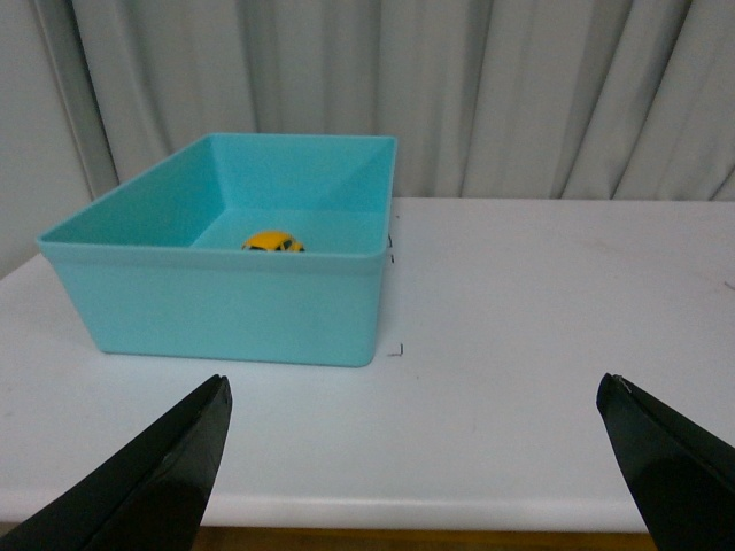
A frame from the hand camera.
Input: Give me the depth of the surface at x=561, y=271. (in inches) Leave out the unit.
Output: 20.3
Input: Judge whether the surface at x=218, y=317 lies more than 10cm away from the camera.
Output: Yes
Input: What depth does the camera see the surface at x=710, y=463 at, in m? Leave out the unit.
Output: 0.072
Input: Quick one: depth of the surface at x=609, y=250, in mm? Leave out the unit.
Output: 551
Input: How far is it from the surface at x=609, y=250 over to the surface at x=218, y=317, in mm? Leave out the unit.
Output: 459
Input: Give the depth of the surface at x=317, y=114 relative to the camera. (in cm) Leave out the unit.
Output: 59.6
